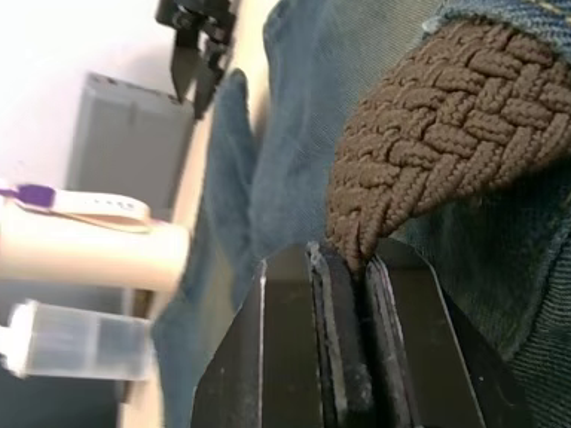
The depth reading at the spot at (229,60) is 0.516 m.
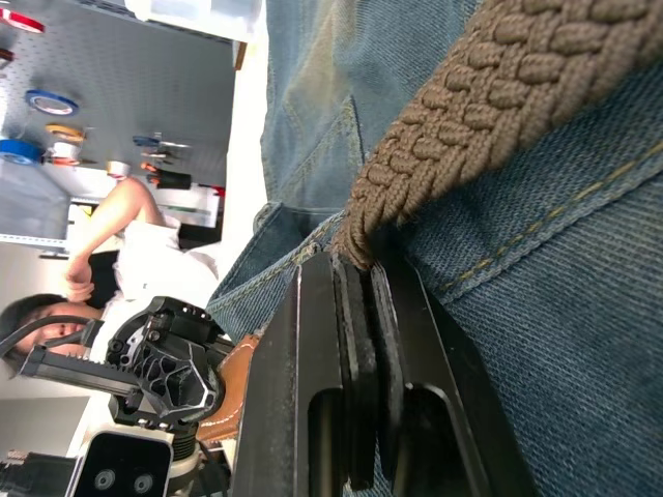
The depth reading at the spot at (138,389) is 0.186 m.
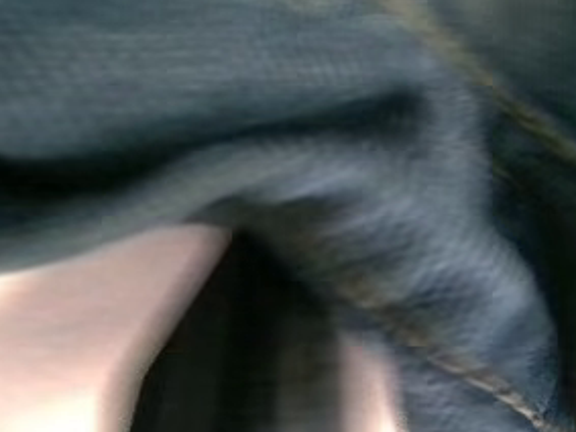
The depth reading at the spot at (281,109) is 0.069 m.
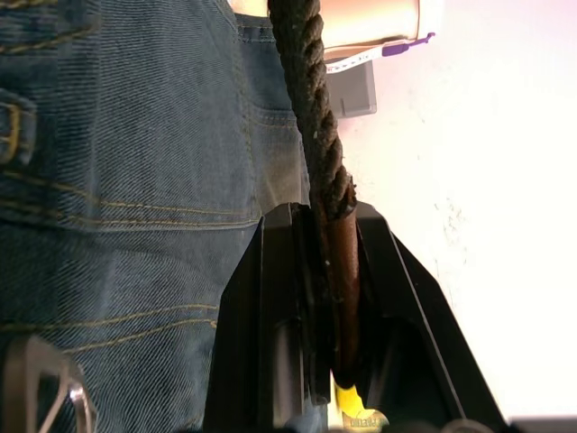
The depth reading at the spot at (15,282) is 0.081 m.
